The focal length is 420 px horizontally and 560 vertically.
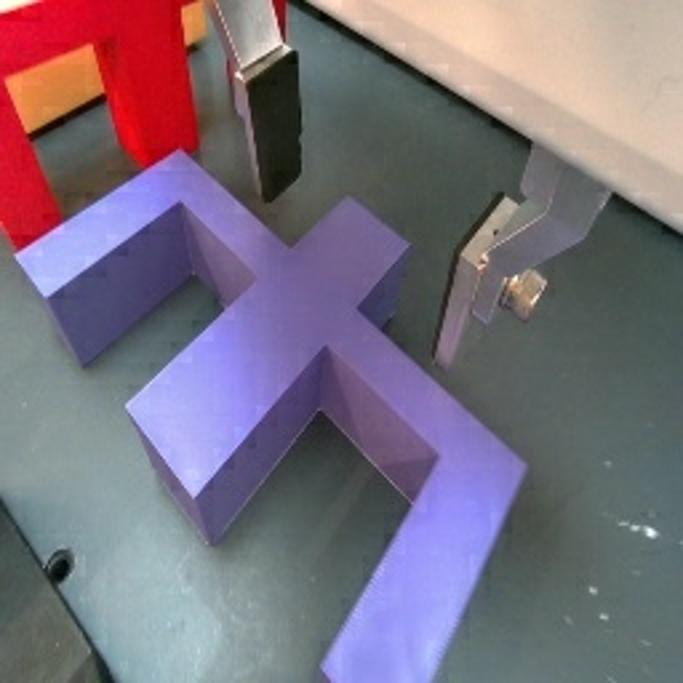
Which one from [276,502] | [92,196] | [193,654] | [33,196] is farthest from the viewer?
[92,196]

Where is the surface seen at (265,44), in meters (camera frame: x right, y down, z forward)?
(-0.022, -0.070, 0.130)

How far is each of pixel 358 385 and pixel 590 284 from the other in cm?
13.9

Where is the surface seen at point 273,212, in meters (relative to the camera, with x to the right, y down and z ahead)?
(-0.030, -0.047, 0.203)

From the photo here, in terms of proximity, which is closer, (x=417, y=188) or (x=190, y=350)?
(x=190, y=350)

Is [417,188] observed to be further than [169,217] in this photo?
Yes

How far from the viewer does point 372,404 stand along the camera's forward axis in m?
0.130

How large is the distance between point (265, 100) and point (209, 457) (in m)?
0.088

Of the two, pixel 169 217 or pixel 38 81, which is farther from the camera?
pixel 38 81

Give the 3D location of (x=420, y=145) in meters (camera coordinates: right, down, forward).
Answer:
(0.050, -0.085, 0.240)

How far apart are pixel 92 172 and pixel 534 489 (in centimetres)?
22.5

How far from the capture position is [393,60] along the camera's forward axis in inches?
11.16

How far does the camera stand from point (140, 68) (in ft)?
0.586

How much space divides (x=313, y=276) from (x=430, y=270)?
72 millimetres

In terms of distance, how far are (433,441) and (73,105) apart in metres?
0.228

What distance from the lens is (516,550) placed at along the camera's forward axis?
138 millimetres

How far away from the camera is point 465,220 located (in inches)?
8.38

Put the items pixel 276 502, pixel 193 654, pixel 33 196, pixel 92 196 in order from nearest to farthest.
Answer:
1. pixel 193 654
2. pixel 276 502
3. pixel 33 196
4. pixel 92 196

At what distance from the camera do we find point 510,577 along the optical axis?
0.439 feet

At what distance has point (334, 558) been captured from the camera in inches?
5.19

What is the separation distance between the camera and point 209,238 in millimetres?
154

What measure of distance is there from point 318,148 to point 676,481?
197mm

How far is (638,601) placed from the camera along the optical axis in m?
0.134
